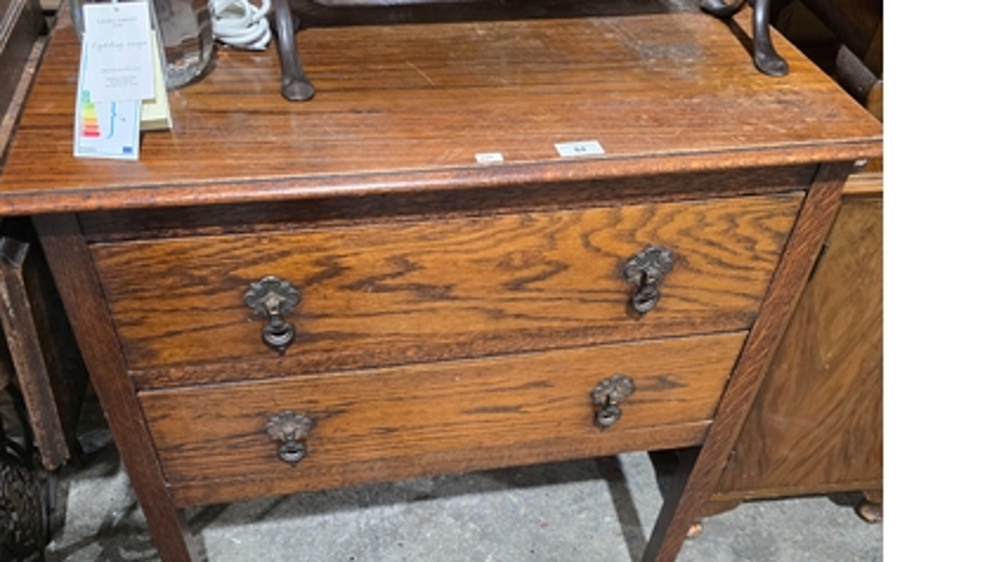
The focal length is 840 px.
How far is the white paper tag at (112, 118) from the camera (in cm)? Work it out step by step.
Opposite edges: (83, 56), (79, 158)
Real size ≈ 10.2 cm
Size in pixels = √((83 − 79)² + (158 − 56)²) = 102 px
Depth = focal length × real size ÷ size in pixels = 840 × 10.2 ÷ 102 = 84.0 cm
